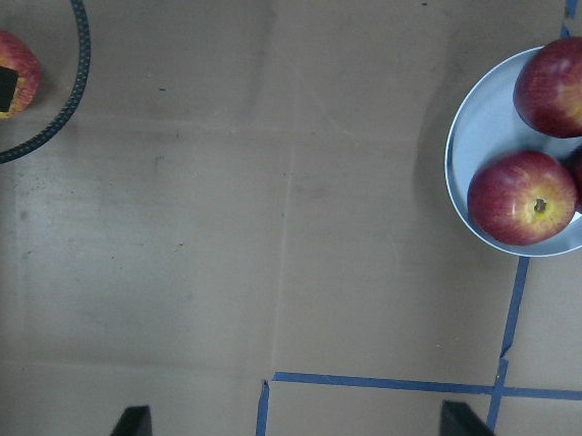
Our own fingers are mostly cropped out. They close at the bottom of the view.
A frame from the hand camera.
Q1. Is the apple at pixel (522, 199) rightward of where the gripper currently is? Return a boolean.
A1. true

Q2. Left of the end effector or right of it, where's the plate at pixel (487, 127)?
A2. right

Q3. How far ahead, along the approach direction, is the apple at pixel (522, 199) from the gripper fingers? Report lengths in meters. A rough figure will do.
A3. ~0.22 m

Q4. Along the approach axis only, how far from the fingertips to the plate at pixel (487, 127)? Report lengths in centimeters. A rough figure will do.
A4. ~27 cm

